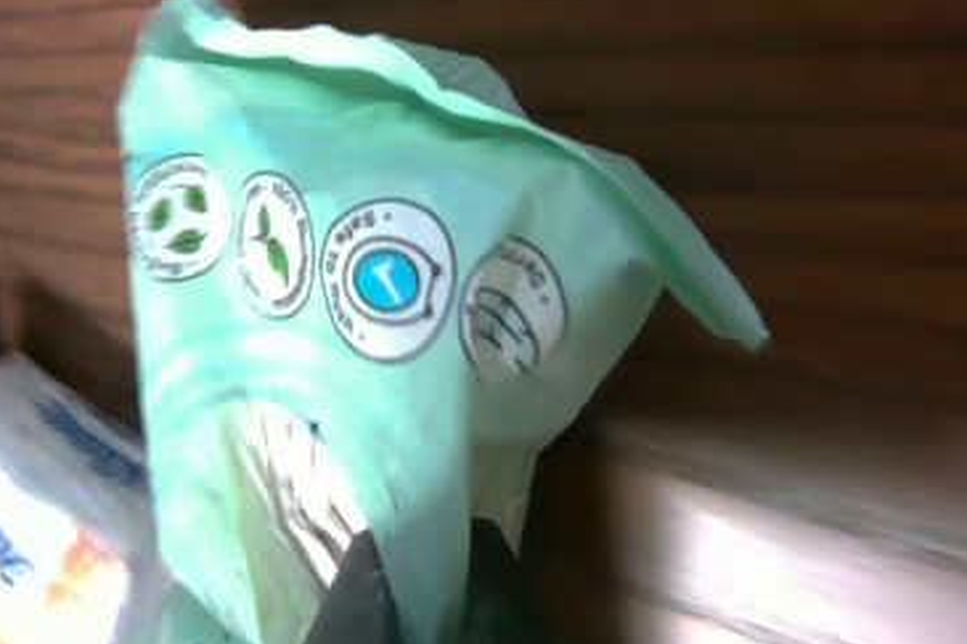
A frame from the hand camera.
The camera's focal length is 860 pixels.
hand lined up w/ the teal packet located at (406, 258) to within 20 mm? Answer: no
